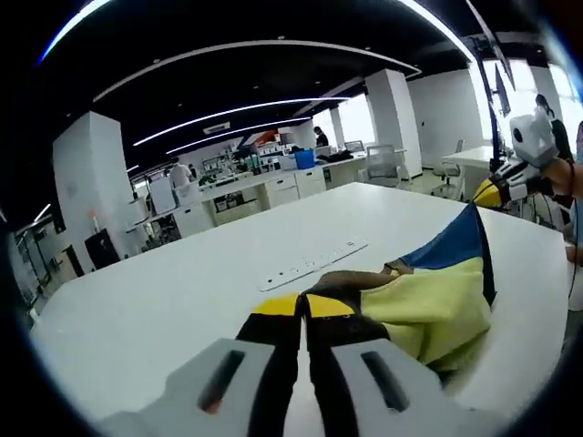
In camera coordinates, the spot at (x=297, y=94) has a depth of 14.9 feet.
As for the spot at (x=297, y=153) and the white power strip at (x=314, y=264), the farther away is the spot at (x=297, y=153).
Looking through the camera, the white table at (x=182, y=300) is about 1.3 feet away.
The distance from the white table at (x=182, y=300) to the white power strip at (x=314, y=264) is 1.2 feet.
